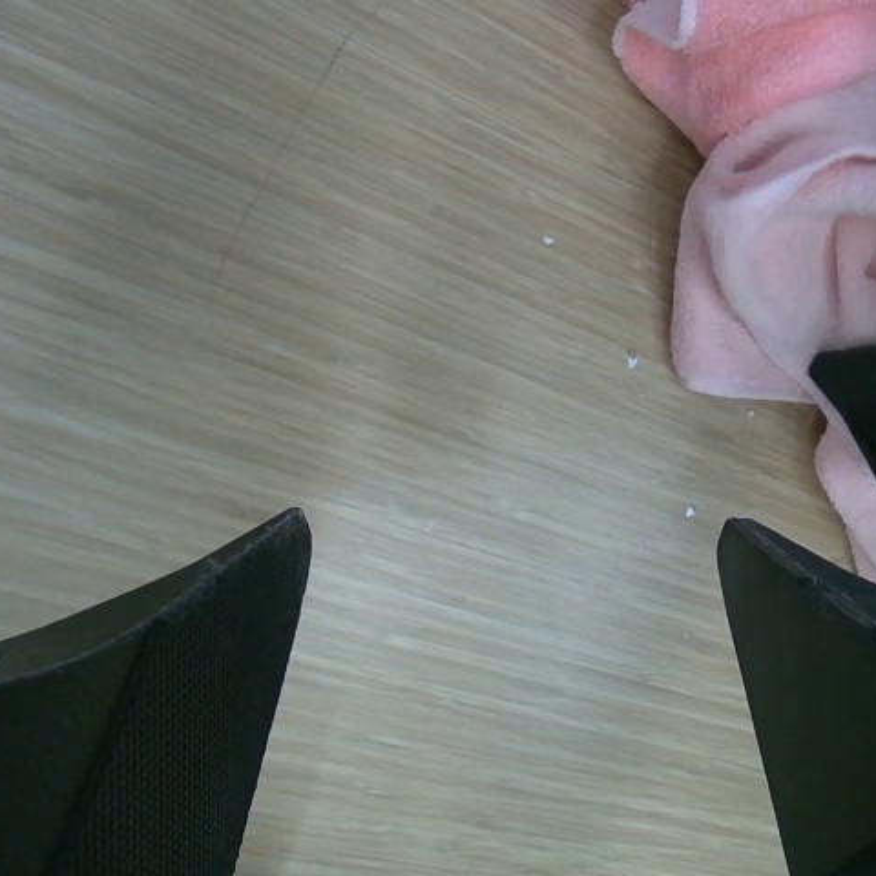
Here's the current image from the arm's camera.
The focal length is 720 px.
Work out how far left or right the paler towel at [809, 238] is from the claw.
Close to 0.112 metres right.
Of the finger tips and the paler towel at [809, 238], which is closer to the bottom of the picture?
The finger tips are nearer the bottom of the picture than the paler towel at [809, 238].
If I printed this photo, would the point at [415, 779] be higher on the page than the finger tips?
No.
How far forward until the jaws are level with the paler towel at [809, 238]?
About 0.159 metres along the axis.
